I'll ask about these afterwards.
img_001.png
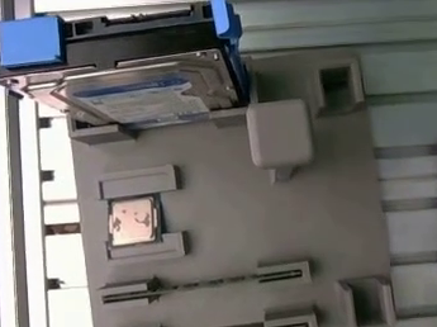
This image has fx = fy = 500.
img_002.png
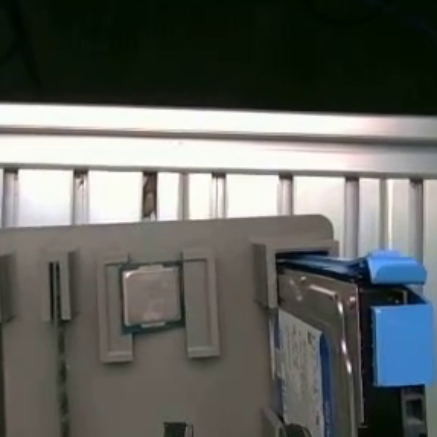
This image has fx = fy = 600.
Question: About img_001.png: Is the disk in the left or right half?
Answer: left

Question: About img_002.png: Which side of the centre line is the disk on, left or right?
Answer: right

